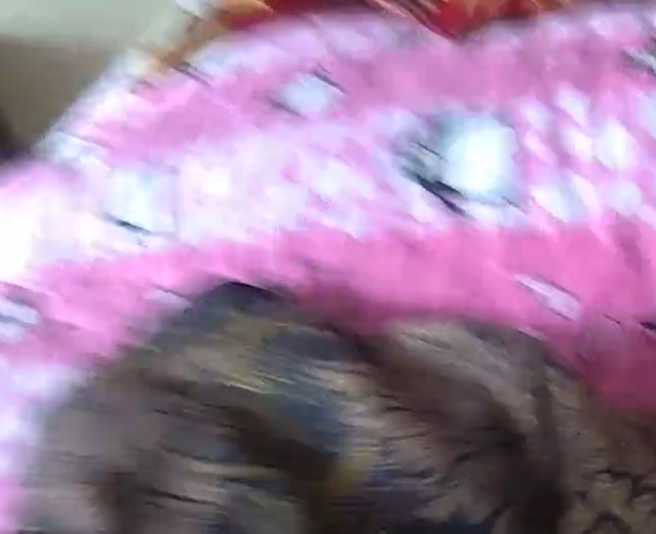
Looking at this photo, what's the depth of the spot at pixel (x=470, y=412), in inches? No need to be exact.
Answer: 6in
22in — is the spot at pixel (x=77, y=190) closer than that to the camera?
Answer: yes
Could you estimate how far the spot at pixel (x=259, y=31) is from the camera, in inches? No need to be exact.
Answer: 16in
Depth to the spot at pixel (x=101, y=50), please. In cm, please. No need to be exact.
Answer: 144cm
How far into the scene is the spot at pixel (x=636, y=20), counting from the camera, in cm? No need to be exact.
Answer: 28cm
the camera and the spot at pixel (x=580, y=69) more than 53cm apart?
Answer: no
